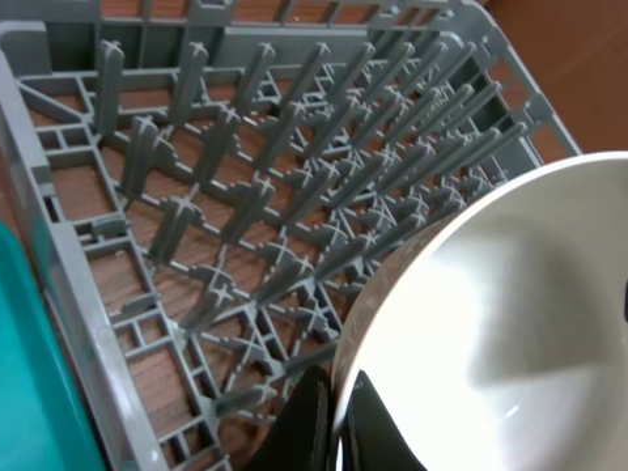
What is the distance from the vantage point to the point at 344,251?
11.42 inches

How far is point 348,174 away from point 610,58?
531 millimetres

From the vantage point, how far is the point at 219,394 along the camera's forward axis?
0.877 feet

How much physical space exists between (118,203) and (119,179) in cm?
2.7

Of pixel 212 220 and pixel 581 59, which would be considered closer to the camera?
pixel 212 220

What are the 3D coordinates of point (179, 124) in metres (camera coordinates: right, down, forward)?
(-0.103, -0.085, 0.334)

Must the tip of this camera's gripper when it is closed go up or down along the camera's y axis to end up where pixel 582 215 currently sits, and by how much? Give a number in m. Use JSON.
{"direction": "up", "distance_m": 0.039}

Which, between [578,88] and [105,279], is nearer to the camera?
[105,279]

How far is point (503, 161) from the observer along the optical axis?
0.501 meters

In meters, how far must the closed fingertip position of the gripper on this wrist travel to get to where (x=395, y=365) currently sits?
0.028

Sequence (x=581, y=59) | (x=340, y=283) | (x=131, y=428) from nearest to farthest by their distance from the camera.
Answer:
(x=131, y=428), (x=340, y=283), (x=581, y=59)

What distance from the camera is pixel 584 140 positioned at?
675 millimetres

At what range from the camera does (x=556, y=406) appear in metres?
0.126

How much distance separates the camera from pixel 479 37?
0.488m

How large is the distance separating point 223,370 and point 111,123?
7.28 inches

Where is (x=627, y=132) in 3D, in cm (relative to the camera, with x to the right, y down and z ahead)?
(48.3, -15.9, 62.6)

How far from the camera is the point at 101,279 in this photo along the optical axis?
0.906 ft

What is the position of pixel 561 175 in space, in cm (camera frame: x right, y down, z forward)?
(5.3, -1.3, 8.7)

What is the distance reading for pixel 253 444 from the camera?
0.274m

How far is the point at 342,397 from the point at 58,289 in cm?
19.7

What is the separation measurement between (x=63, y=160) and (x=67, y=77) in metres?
0.065

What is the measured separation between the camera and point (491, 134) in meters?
0.396

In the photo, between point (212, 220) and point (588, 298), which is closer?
point (588, 298)

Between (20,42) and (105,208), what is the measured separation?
0.366ft

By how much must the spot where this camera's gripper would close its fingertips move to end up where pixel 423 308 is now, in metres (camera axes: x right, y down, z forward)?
(0.026, -0.014, 0.021)

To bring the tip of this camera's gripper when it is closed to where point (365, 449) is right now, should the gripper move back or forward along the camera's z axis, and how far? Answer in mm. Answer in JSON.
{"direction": "back", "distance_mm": 36}

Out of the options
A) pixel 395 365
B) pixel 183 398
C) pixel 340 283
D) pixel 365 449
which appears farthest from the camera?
pixel 340 283
